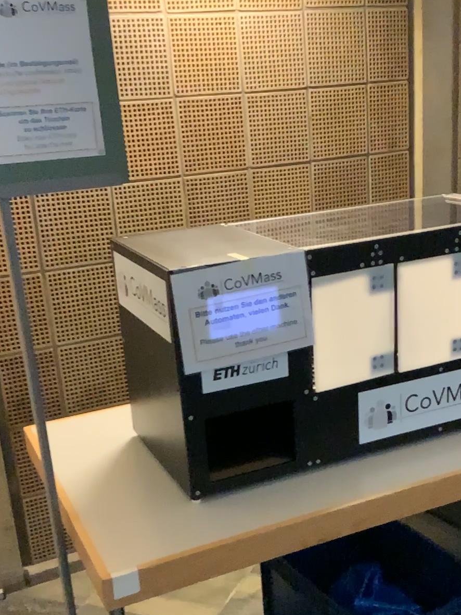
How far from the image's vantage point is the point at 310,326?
1800 mm

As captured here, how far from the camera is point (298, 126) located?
302 cm

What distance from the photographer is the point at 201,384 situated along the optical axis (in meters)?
1.73

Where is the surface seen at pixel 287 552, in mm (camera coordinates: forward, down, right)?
(1880, 563, 130)

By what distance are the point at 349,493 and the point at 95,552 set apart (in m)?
0.55

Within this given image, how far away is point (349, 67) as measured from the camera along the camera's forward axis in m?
3.05

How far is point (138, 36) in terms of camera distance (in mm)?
2684

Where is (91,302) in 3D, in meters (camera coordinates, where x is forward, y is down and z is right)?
(2.80, -0.01, -0.46)

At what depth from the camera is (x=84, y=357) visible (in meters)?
2.84

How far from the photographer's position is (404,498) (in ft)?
5.93

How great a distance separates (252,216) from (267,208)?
7 cm

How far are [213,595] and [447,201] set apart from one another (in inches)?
56.8

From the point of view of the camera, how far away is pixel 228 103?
2.89 m

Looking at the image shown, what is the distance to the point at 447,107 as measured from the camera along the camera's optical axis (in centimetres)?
327

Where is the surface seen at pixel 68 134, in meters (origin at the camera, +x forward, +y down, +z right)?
(1.66, -0.33, -0.31)

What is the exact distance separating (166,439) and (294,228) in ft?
1.87
